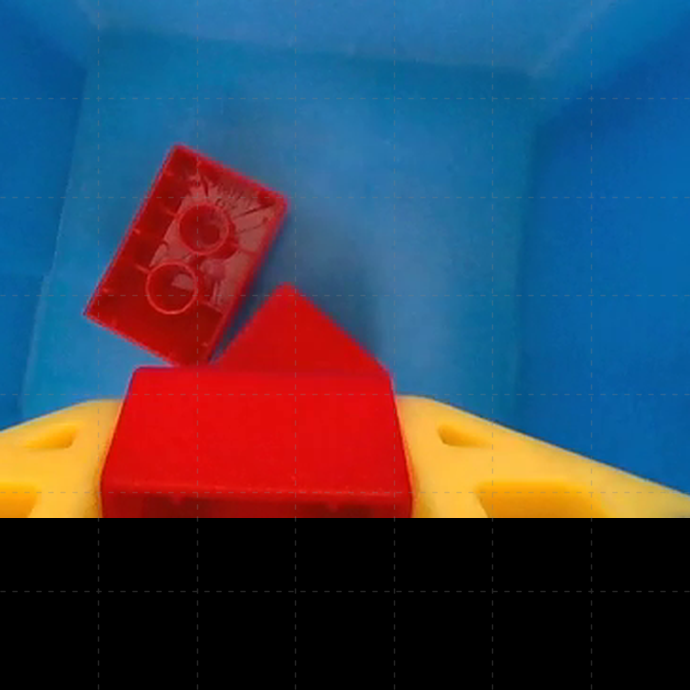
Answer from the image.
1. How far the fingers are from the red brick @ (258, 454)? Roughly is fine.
2 cm.
